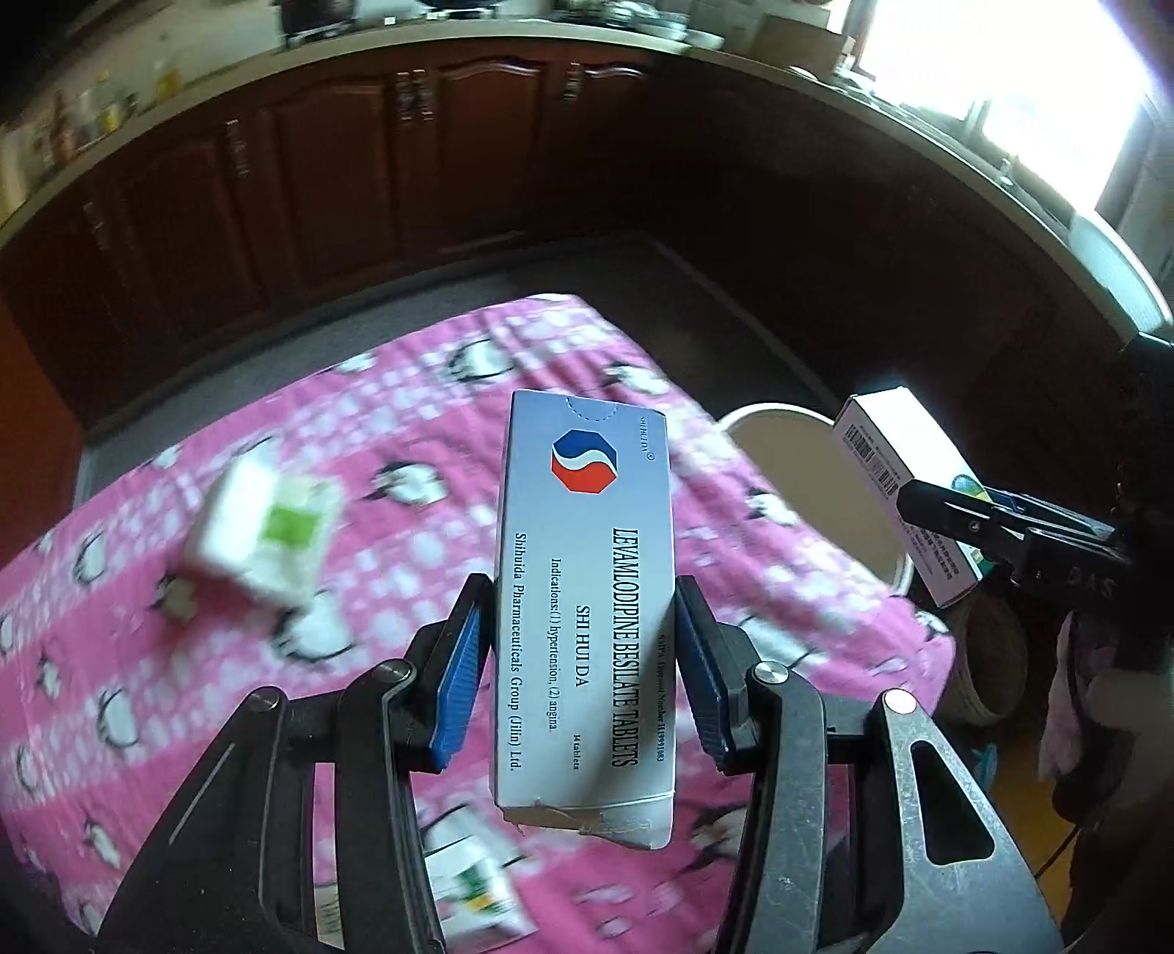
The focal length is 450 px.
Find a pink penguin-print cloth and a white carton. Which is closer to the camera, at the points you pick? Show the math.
Pink penguin-print cloth: pixel (413, 435), depth ≈ 29.6 cm
White carton: pixel (585, 525), depth ≈ 11.1 cm
Compare the depths: 11.1 < 29.6
Answer: white carton
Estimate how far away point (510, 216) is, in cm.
116.6
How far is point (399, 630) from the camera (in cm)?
22.6
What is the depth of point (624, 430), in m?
0.122
